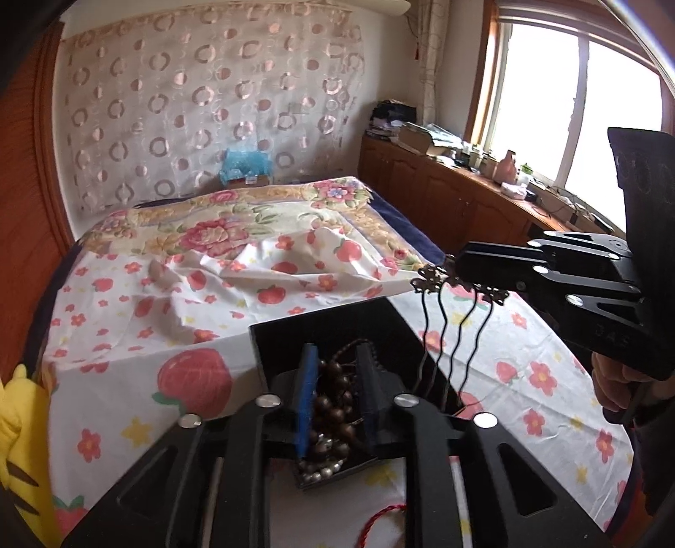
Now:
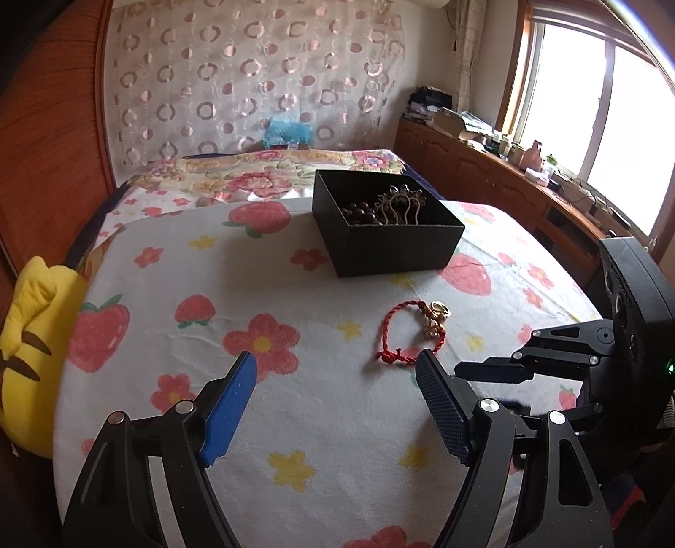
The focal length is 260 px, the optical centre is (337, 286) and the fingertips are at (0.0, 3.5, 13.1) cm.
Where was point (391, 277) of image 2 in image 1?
[366, 475]
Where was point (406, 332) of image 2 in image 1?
[386, 542]
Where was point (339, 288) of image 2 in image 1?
[304, 508]
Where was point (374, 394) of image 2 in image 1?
out of view
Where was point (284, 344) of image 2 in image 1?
out of view
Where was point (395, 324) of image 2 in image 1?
[373, 538]
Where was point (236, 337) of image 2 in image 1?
out of view
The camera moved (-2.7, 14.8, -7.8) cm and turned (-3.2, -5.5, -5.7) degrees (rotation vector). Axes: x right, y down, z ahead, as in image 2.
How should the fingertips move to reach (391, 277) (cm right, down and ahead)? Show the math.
Same point in image 1: (366, 475)
Lens distortion: too large to triangulate
Depth by eye ≈ 24.7 cm
Right of the camera ≈ 5.3 cm
Down from the camera ≈ -0.9 cm
Offset = (right, down, depth) − fingertips = (5.3, -0.9, 24.7) − (0.0, 3.5, 13.1) = (5.3, -4.4, 11.6) cm
Would the fingertips close on that exact spot? no
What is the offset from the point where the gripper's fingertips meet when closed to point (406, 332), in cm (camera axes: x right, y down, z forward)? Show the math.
Same point in image 1: (386, 542)
Lens distortion: too large to triangulate
Depth by eye ≈ 20.1 cm
Right of the camera ≈ 5.6 cm
Down from the camera ≈ 3.7 cm
Offset = (right, down, depth) − fingertips = (5.6, 3.7, 20.1) − (0.0, 3.5, 13.1) = (5.6, 0.2, 7.0) cm
Would the fingertips close on that exact spot? no
